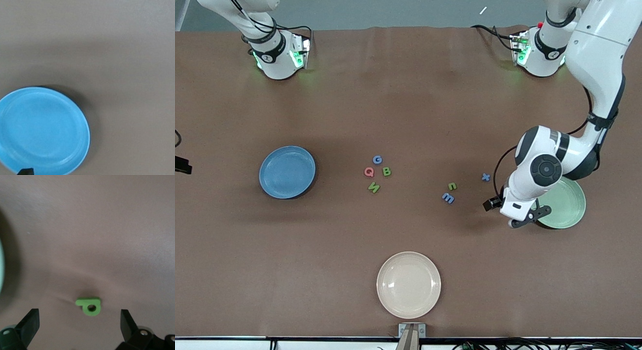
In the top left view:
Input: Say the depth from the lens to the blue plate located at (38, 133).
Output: I'd estimate 50.1cm.
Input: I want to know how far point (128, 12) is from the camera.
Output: Roughly 41.8cm from the viewpoint.
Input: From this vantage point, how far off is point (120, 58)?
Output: Roughly 44.1cm.
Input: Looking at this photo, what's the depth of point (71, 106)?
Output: 47.1cm, roughly.
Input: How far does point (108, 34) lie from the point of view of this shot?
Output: 43.3cm or so.
